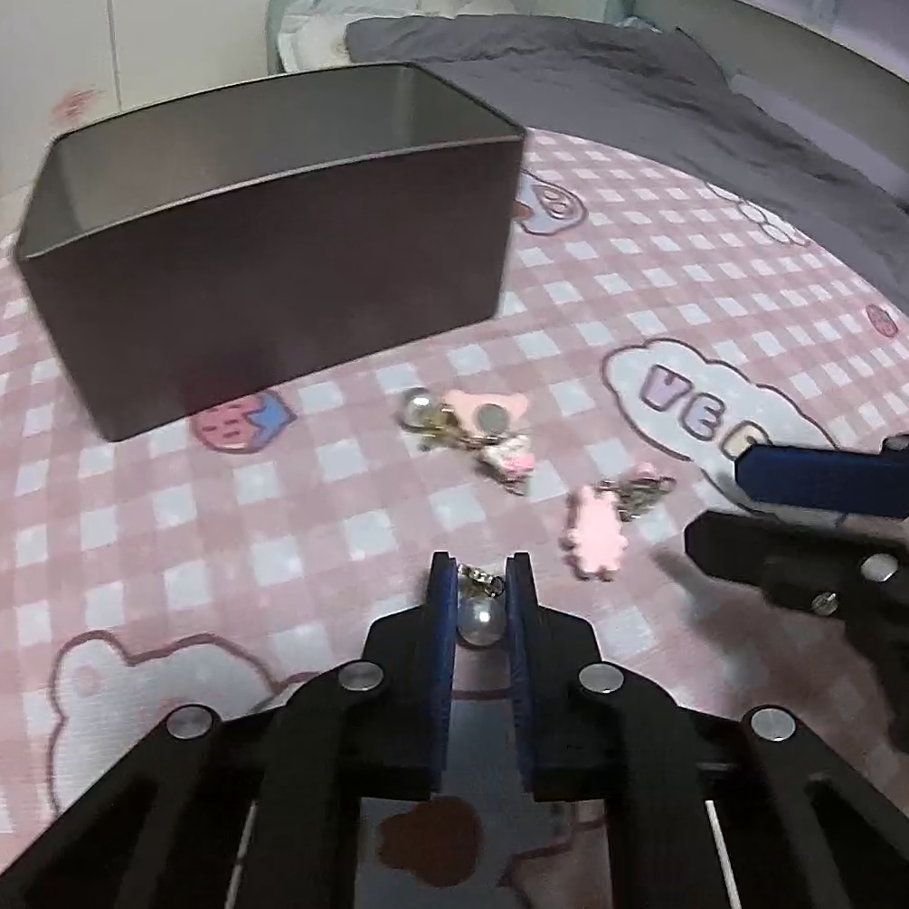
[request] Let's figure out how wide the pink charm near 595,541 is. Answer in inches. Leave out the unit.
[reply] 0.6
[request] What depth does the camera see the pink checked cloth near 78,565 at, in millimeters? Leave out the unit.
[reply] 114
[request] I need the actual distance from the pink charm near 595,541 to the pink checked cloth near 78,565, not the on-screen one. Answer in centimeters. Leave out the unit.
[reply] 13.5
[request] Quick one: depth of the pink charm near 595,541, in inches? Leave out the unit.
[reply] 5.4
